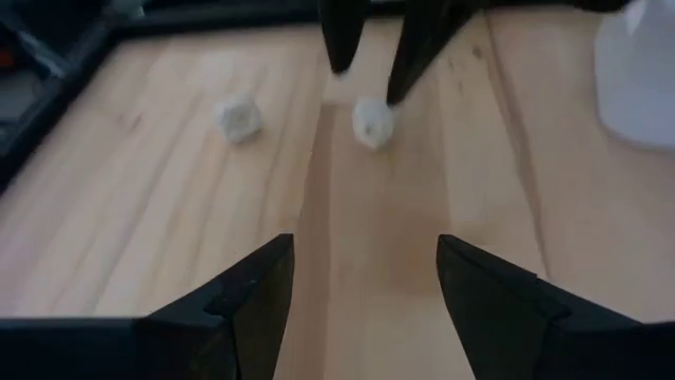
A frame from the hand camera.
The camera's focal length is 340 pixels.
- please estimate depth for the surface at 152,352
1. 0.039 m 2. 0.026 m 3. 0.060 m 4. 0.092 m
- 1
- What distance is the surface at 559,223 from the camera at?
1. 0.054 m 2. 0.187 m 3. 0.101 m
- 2
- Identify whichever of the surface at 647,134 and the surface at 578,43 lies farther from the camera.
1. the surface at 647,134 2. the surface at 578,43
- 2
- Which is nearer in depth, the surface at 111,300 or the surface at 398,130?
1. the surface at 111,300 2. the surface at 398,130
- 1
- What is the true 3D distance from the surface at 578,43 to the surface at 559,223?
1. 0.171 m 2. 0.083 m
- 1
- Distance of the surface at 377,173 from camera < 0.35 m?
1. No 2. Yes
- 2
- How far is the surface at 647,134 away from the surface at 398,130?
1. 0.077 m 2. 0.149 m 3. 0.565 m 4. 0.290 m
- 2
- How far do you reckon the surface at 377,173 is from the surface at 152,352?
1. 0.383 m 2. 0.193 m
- 2
